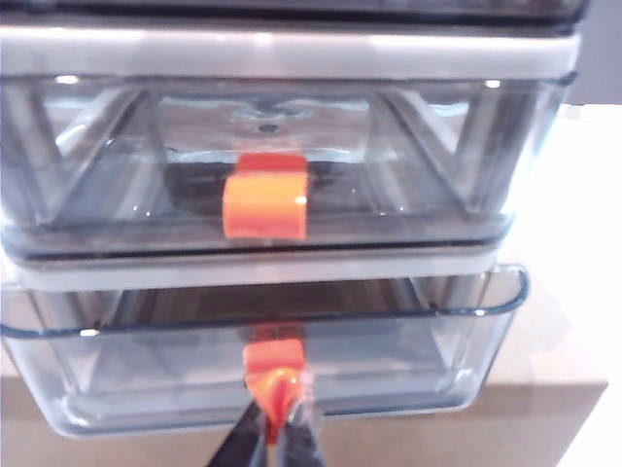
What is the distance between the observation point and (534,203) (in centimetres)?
44.7

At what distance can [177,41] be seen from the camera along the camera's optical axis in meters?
0.08

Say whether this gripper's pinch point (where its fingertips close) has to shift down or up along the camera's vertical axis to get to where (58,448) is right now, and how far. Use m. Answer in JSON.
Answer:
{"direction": "down", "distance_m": 0.042}

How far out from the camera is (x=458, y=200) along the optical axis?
112 mm

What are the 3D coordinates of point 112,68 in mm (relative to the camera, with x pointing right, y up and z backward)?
(-41, 33, -87)

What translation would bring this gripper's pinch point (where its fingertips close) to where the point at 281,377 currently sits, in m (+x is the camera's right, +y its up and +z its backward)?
(0.000, 0.005, -0.008)

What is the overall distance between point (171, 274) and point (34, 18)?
6.0 cm

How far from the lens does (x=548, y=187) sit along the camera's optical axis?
0.48m

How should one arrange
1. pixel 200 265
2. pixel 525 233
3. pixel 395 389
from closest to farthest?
1. pixel 200 265
2. pixel 395 389
3. pixel 525 233

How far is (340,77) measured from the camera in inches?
3.44

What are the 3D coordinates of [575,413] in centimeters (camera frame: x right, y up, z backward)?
(9.3, -6.5, -16.1)

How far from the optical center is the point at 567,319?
17.9cm

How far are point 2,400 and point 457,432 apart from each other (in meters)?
0.16

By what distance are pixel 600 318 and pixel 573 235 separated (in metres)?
0.11

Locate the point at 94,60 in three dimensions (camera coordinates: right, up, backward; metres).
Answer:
(-0.044, 0.034, -0.087)

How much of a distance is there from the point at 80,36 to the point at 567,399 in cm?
17.9

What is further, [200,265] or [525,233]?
[525,233]

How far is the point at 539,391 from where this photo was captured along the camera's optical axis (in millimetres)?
154

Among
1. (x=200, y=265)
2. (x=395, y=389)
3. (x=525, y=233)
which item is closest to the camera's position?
(x=200, y=265)

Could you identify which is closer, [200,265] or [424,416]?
[200,265]

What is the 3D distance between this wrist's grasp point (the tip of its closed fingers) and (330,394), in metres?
0.05

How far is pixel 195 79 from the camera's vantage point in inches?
3.38

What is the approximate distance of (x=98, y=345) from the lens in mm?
118

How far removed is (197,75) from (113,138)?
0.080ft

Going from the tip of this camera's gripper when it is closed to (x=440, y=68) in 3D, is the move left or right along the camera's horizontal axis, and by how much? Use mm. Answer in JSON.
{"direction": "right", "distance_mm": 34}

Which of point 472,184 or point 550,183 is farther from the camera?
point 550,183
